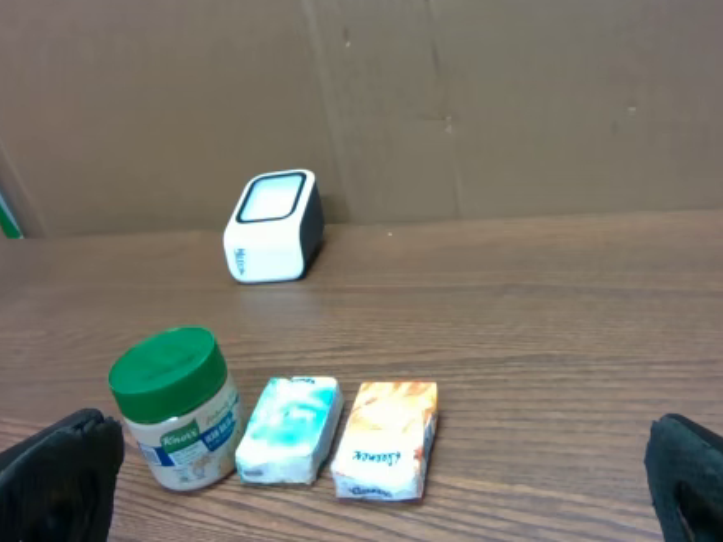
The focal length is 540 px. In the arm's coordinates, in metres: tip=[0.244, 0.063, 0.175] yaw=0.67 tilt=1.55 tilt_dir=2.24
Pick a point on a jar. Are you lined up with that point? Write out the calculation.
Jar: at (173, 387)
Where the gripper would land if lowered vertically: below the picture
Offset right in the picture ≈ -0.148 m
Offset up in the picture ≈ 0.169 m
Picture right, in the arm's axes = (cos(yaw), sin(yaw)) = (cos(0.67), sin(0.67)) = (0.784, 0.621)
Picture up, in the arm's axes = (-sin(yaw), cos(yaw)) = (-0.621, 0.784)
Move = offset right · picture right + offset up · picture up = -0.148 · (0.784, 0.621) + 0.169 · (-0.621, 0.784) = (-0.221, 0.041) m
Goal = tip + move = (0.244, 0.063) + (-0.221, 0.041) = (0.023, 0.104) m
Length of the move = √((-0.221)² + 0.041²) = 0.225 m
Lined up (within 0.02 m)? 0.225 ≥ 0.02, so no
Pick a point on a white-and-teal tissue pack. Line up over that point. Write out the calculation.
White-and-teal tissue pack: at (284, 450)
Where the gripper would land if lowered vertically: below the picture
Offset right in the picture ≈ -0.098 m
Offset up in the picture ≈ 0.167 m
Picture right, in the arm's axes = (cos(yaw), sin(yaw)) = (cos(0.67), sin(0.67)) = (0.784, 0.621)
Picture up, in the arm's axes = (-sin(yaw), cos(yaw)) = (-0.621, 0.784)
Move = offset right · picture right + offset up · picture up = -0.098 · (0.784, 0.621) + 0.167 · (-0.621, 0.784) = (-0.181, 0.070) m
Goal = tip + move = (0.244, 0.063) + (-0.181, 0.070) = (0.063, 0.133) m
Length of the move = √((-0.181)² + 0.070²) = 0.194 m
Lined up already (within 0.02 m)? 0.194 ≥ 0.02, so no
